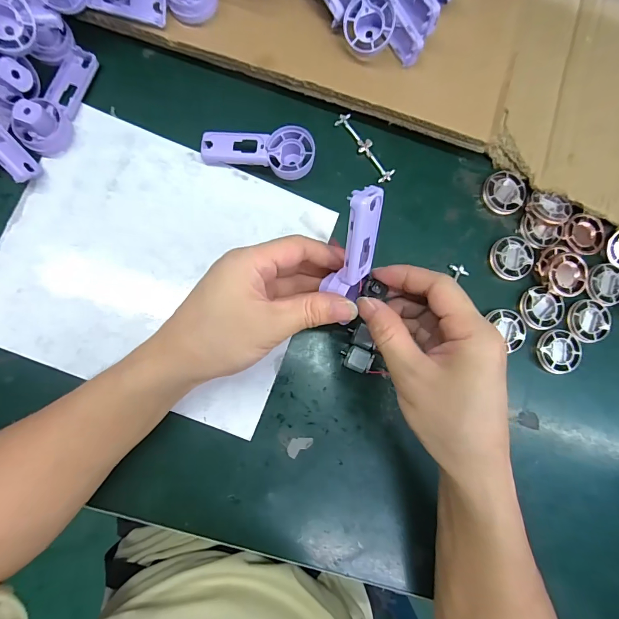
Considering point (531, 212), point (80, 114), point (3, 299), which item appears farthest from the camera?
point (531, 212)

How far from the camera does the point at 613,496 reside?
333mm

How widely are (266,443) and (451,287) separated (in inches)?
7.41

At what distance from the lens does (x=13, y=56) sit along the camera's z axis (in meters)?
0.278

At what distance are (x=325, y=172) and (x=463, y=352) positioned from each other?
0.213m

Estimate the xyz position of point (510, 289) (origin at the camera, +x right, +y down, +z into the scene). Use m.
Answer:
(0.186, -0.017, 0.345)

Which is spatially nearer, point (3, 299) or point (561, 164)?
point (3, 299)

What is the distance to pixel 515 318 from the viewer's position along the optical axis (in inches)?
13.16

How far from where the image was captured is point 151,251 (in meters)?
0.302

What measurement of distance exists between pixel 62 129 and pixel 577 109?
0.464m

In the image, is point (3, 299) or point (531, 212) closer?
point (3, 299)

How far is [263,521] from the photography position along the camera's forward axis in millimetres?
288

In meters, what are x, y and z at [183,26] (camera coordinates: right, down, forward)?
(-0.105, -0.231, 0.313)

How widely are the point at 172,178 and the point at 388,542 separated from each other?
360mm

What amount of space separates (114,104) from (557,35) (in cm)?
41.8

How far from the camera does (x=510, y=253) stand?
34.3 centimetres

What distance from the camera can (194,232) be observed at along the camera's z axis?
0.310 metres

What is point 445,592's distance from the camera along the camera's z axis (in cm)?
25.0

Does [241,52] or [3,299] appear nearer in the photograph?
[3,299]

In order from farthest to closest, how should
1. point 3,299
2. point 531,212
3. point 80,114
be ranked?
point 531,212, point 80,114, point 3,299

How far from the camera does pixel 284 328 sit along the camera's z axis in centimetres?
22.5

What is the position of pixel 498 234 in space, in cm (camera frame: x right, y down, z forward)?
(17.7, -6.9, 35.1)

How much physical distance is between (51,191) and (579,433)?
20.11 inches
